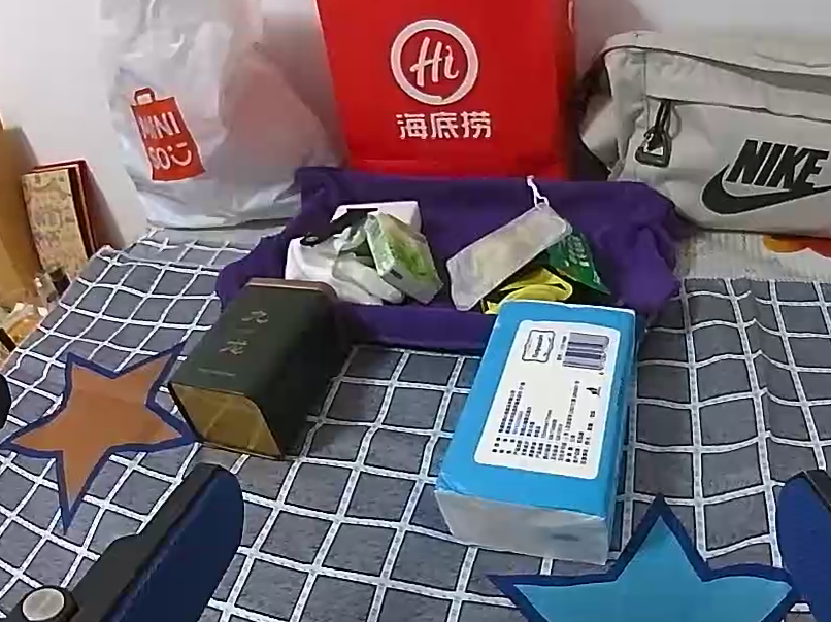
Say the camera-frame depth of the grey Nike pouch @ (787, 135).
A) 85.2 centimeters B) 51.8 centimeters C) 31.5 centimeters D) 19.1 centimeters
B
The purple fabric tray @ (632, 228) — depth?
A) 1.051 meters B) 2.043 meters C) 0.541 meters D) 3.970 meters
C
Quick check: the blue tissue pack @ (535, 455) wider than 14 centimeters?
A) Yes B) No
B
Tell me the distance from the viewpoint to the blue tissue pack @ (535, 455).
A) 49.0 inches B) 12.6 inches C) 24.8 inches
B
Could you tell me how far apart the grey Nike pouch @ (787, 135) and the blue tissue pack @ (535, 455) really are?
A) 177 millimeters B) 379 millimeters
B
